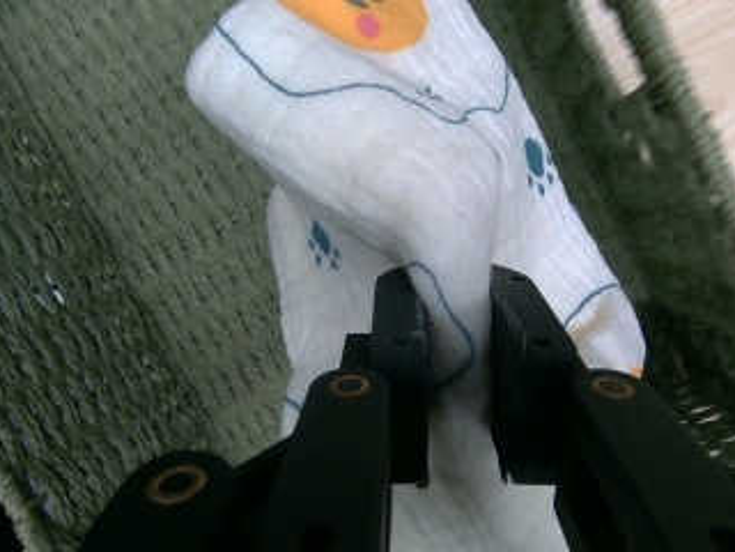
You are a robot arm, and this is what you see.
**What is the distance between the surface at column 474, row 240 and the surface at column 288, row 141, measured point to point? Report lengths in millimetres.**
It's about 41 mm.

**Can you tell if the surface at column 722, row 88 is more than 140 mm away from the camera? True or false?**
true

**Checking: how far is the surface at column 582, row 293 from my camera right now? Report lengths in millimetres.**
It's roughly 132 mm from the lens.

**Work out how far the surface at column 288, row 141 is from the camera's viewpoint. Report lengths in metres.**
Estimated at 0.098 m.

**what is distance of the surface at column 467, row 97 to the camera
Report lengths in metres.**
Approximately 0.131 m.

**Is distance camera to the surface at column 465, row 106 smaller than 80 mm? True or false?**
false

